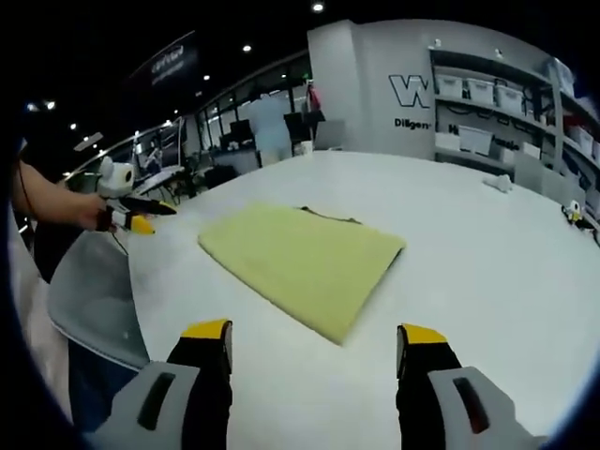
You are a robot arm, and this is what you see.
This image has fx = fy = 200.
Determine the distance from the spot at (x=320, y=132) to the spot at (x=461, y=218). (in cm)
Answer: They're about 246.0 cm apart.
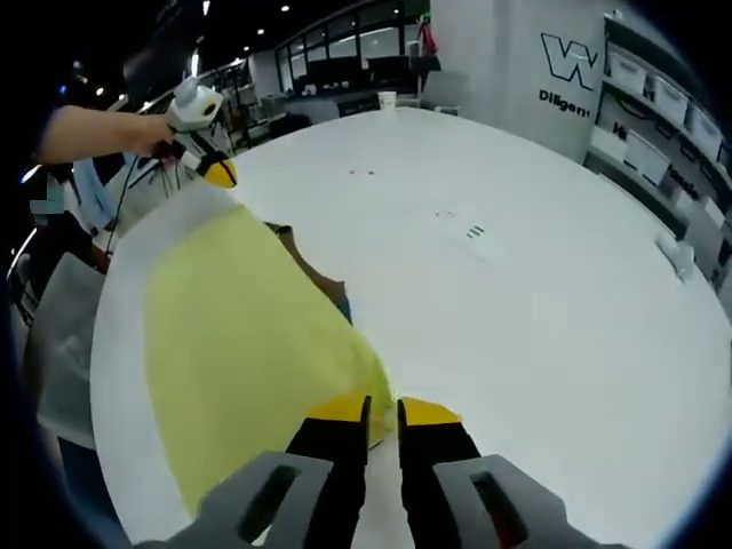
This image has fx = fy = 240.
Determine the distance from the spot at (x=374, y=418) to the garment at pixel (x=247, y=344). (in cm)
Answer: They're about 11.7 cm apart.
